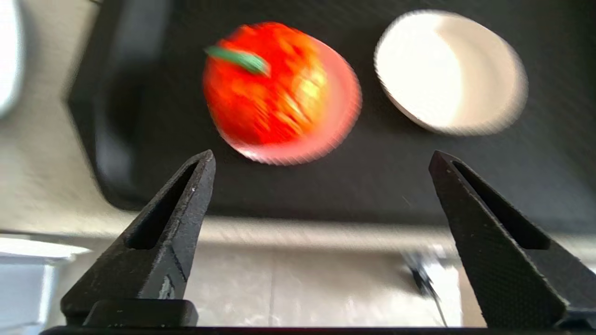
Q: I'd like the distance from the camera to the spot at pixel (111, 257). A rough figure will do.
A: The camera is 7 cm from the spot at pixel (111, 257).
Q: How much further from the camera does the spot at pixel (16, 23) appear to be than the spot at pixel (99, 276)? A rough figure will do.
A: It's 17 cm farther away.
Q: What's the distance between the spot at pixel (111, 257) and the spot at pixel (16, 23)? A rough figure will do.
A: Straight line: 28 cm.
